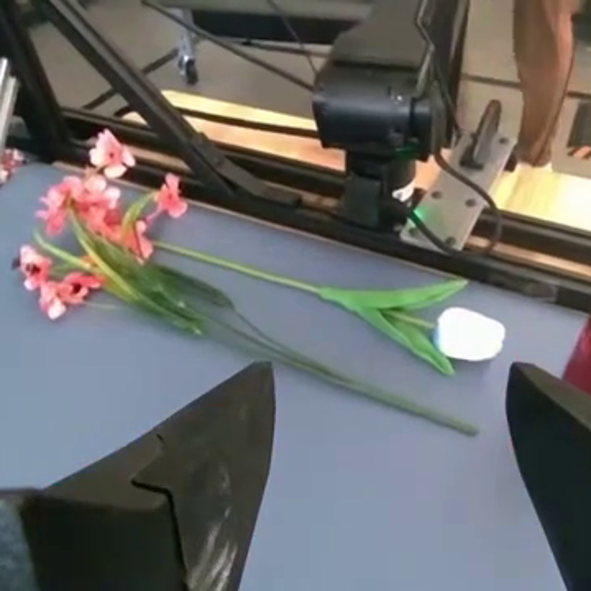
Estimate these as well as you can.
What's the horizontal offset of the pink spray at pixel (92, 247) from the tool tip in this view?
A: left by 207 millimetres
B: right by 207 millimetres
A

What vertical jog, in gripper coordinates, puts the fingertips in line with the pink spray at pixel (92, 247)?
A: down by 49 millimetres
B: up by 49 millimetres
A

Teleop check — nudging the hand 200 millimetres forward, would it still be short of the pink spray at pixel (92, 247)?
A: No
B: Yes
B

